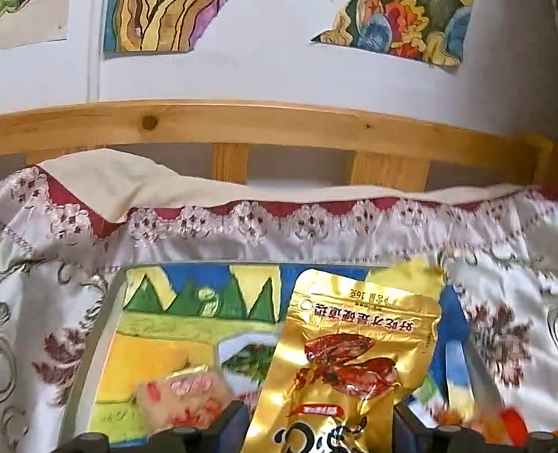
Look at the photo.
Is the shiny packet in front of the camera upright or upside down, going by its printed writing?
It is upside down, since its printed writing is inverted.

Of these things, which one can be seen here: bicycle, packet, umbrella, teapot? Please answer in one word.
Packet

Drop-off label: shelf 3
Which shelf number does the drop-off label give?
The label gives shelf 3.

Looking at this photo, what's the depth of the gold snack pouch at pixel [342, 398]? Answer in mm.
142

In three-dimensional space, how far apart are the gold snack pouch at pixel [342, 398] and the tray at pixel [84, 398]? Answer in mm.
269

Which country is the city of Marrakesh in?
Marrakesh is in Morocco.

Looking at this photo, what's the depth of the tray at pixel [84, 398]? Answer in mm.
314

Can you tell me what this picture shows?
A shiny gold food packet is in front of the camera above a colourfully painted surface with other items on it, with patterned fabric, a wooden rail and artwork on the wall behind.

